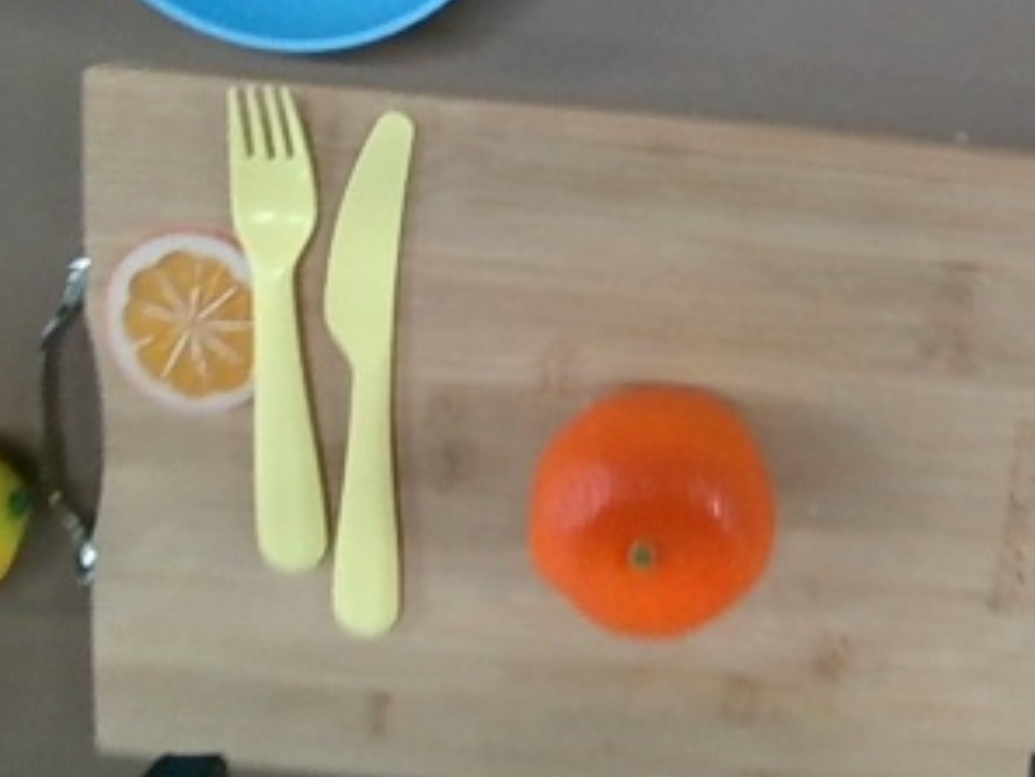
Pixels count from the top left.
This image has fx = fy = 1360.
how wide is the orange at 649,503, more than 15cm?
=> no
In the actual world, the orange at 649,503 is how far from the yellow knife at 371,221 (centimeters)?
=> 12.5
